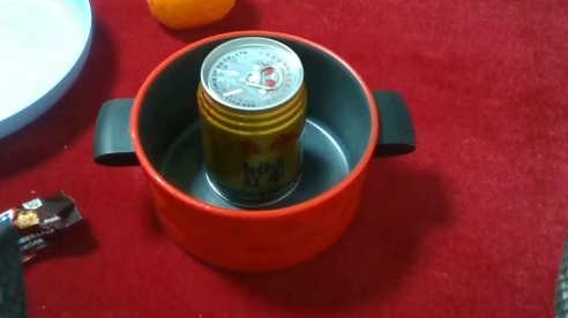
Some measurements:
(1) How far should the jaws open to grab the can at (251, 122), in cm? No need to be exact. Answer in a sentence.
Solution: A gripper closing on the can at (251, 122) needs an opening of about 6 centimetres.
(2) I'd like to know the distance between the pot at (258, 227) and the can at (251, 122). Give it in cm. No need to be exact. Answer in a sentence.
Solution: A string stretched from the pot at (258, 227) to the can at (251, 122) would measure 6 centimetres.
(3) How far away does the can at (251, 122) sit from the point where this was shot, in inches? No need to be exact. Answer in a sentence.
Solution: The can at (251, 122) lies at roughly 15 inches from the camera.
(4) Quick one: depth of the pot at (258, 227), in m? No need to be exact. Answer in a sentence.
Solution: From where the picture was taken, the pot at (258, 227) is about 0.37 metres away.
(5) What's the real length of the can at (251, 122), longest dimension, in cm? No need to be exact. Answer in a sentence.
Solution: The span of the can at (251, 122) along its longest direction is 10 centimetres.
